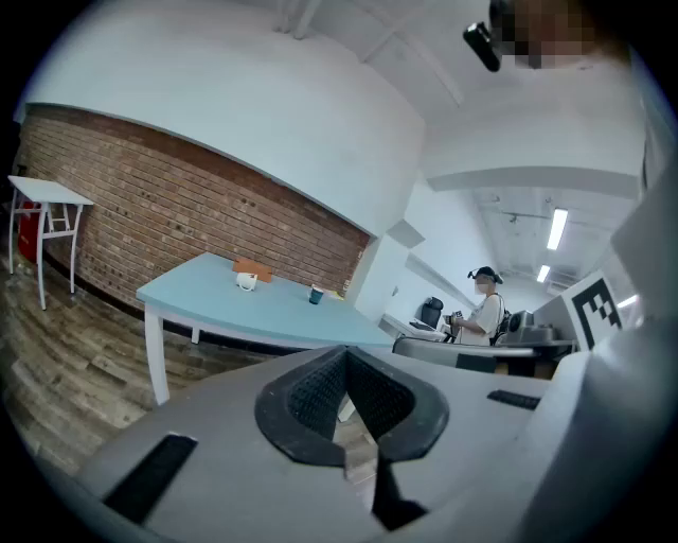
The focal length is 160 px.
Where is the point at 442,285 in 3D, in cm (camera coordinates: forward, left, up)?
(240.7, -170.5, -26.8)

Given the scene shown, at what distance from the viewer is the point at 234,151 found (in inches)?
30.01

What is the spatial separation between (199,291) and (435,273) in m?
2.42

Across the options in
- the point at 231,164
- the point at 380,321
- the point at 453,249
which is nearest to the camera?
the point at 231,164

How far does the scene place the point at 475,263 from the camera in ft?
8.59

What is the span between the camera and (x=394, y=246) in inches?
57.41

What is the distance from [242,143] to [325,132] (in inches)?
23.96

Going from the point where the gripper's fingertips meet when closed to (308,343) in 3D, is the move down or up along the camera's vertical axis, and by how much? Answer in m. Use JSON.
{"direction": "down", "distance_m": 0.223}

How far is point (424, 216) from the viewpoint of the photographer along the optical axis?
1.34 meters

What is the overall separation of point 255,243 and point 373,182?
3.536 feet

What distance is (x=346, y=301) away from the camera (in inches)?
58.12

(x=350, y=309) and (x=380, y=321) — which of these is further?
(x=380, y=321)

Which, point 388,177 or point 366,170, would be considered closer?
point 366,170

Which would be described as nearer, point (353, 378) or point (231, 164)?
point (353, 378)

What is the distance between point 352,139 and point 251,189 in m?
0.88

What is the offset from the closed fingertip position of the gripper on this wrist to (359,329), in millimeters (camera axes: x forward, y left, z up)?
(747, -99, -279)

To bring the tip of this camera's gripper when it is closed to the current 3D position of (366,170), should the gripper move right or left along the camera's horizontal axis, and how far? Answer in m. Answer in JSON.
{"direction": "right", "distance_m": 0.206}

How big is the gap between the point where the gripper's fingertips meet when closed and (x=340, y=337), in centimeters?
60.9

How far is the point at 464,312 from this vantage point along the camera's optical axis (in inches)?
127.20

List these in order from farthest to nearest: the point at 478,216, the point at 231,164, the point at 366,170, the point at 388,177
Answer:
the point at 478,216 > the point at 388,177 > the point at 366,170 > the point at 231,164

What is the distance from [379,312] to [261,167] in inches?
61.81

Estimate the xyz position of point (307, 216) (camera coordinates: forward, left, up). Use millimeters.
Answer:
(1220, 261, 422)

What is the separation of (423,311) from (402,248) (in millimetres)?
1235

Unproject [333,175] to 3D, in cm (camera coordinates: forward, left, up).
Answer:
(109.9, 5.6, 71.2)

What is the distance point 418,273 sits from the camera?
6.697ft

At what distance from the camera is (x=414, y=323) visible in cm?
155.5

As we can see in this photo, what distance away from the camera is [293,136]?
89.9cm
